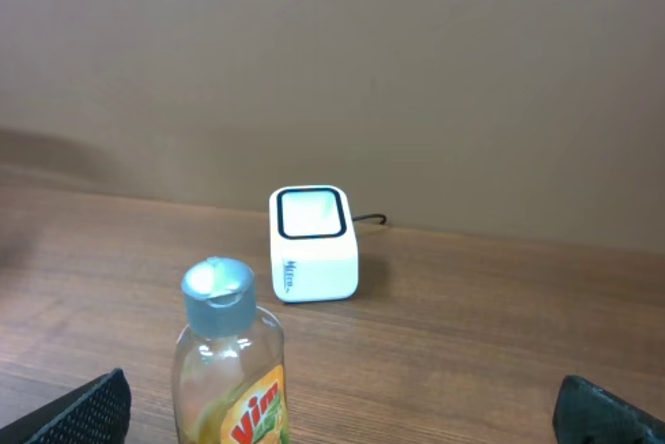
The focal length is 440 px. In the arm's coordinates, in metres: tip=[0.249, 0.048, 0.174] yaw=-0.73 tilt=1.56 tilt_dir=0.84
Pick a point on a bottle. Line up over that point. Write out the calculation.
Bottle: pixel (227, 369)
Going straight down, the gripper lands: below the picture
Error right in the picture ≈ -0.052 m
Error up in the picture ≈ 0.082 m
Picture right, in the arm's axes = (cos(yaw), sin(yaw)) = (cos(-0.73), sin(-0.73)) = (0.745, -0.667)
Picture up, in the arm's axes = (-sin(yaw), cos(yaw)) = (0.667, 0.745)
Move = error right × picture right + error up × picture up = -0.052 × (0.745, -0.667) + 0.082 × (0.667, 0.745) = (0.016, 0.096) m
Target = tip + move = (0.249, 0.048) + (0.016, 0.096) = (0.265, 0.144) m
Length of the move = √(0.016² + 0.096²) = 0.097 m
Lined up already (within 0.02 m)? 0.097 ≥ 0.02, so no
